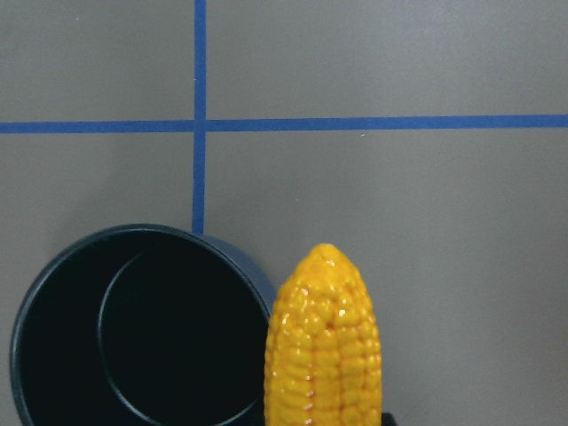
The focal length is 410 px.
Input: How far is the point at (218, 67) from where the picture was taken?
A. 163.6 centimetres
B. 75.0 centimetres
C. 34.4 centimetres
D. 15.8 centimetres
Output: C.
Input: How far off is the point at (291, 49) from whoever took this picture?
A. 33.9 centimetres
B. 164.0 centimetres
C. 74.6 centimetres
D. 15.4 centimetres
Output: A.
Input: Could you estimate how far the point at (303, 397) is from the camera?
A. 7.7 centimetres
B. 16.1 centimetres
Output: B.
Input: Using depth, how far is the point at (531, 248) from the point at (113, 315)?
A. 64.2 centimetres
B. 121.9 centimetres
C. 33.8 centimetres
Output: C.
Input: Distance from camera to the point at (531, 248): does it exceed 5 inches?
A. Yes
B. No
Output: A.
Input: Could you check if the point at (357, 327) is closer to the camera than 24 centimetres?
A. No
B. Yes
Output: B.
